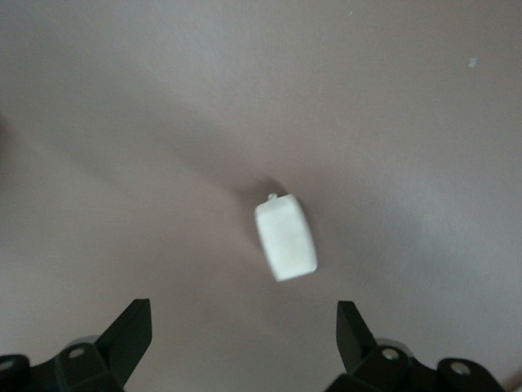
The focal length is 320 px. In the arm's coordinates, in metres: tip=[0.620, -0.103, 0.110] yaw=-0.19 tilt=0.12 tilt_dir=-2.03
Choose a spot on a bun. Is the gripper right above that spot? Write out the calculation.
Bun: pixel (285, 238)
Where the gripper would land: (256, 240)
Gap right in the image: about 0.024 m
Gap up in the image: about 0.014 m
Image right, in the arm's axes = (cos(yaw), sin(yaw)) = (cos(-0.19), sin(-0.19)) = (0.982, -0.189)
Image up, in the arm's axes = (-sin(yaw), cos(yaw)) = (0.189, 0.982)
Move = gap right * image right + gap up * image up = 0.024 * (0.982, -0.189) + 0.014 * (0.189, 0.982) = (0.026, 0.009) m
Goal = tip + move = (0.620, -0.103) + (0.026, 0.009) = (0.646, -0.094) m
Distance to move = sqrt(0.026^2 + 0.009^2) = 0.028 m
Lined up (within 0.02 m)? 0.028 >= 0.02, so no
